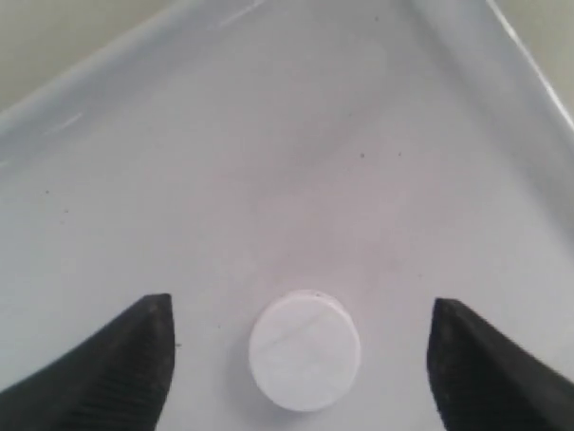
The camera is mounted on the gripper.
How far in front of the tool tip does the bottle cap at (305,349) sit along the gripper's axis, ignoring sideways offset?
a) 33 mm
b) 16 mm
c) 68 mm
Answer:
a
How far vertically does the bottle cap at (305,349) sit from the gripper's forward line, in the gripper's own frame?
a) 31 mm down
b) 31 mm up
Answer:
a
